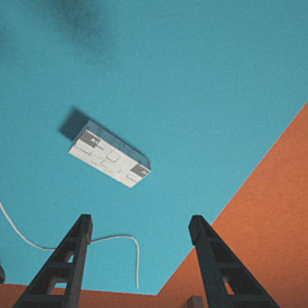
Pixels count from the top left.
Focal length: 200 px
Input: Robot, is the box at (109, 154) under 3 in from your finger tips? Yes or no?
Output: No.
